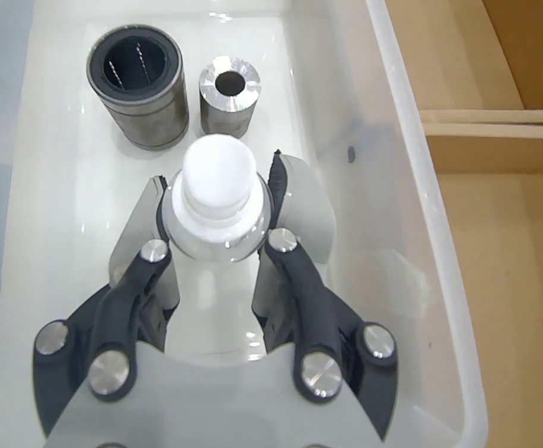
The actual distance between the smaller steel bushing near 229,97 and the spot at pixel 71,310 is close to 6.7 inches.
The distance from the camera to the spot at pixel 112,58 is 5.4 inches.
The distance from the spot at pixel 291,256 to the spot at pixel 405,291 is 3.0 inches.
